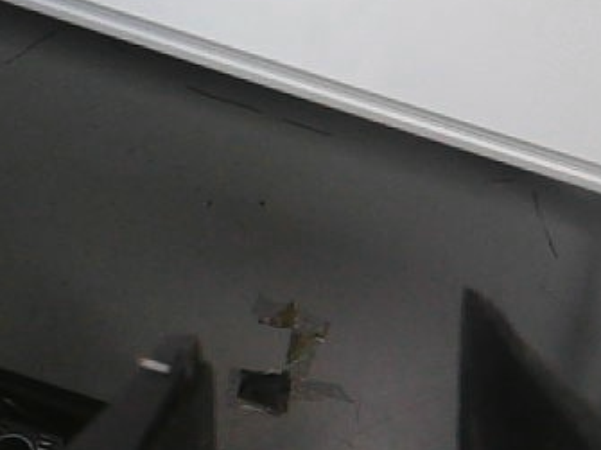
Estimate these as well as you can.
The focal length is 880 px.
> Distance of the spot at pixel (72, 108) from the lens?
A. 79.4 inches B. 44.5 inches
B.
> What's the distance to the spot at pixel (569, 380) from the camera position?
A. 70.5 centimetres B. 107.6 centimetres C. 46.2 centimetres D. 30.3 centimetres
B.
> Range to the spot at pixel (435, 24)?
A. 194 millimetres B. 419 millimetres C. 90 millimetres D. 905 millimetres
B.
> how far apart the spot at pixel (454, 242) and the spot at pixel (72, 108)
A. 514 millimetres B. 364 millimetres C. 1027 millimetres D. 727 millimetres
A.
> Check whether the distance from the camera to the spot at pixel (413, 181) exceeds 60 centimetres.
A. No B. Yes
B.
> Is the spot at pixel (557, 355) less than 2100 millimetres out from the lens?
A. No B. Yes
B.
